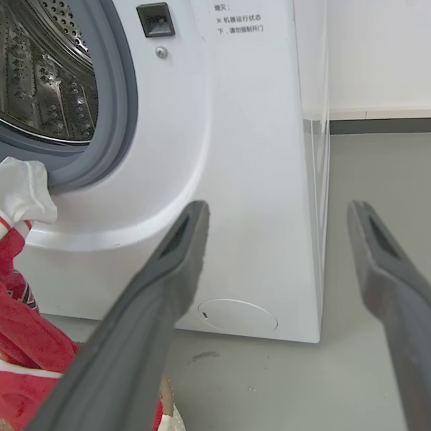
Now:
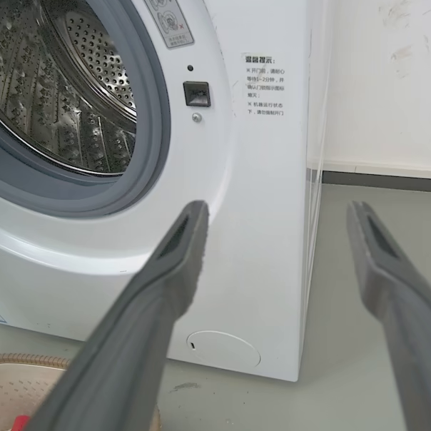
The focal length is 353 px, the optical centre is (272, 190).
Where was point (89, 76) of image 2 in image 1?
[65, 41]
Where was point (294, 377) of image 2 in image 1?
[315, 339]
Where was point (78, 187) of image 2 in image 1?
[58, 158]
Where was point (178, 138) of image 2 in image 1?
[145, 83]
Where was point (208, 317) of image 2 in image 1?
[215, 285]
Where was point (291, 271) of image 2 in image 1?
[298, 227]
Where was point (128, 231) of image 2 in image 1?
[114, 201]
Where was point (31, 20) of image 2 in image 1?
out of view
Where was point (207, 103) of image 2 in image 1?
[170, 32]
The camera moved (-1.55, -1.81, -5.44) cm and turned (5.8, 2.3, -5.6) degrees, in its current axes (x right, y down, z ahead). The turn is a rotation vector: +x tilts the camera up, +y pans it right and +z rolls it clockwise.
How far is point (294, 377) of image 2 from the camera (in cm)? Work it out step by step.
Match in image 1: (315, 339)
Lens distortion: small
With the camera's turn undone = (315, 339) rotated by (-5.8, -2.3, 5.6) degrees = (285, 386)
Parallax in x = 285 - 294 = -9 px, too small to triangulate
Depth by eye ≈ 55.0 cm
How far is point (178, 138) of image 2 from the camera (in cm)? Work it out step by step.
Match in image 1: (145, 83)
Lens distortion: small
With the camera's turn undone = (145, 83) rotated by (-5.8, -2.3, 5.6) degrees = (142, 107)
Parallax in x = 142 - 178 = -36 px
Pixels from centre = 142 - 272 = -130 px
Depth = (focal length * move right - pixels from centre * move ahead) / parallax = (353 * (-1.55) - (-130) * (-5.44)) / (-36) = (-547.15 - 707.2) / (-36) = -1254.35 / (-36) = 34.8 cm
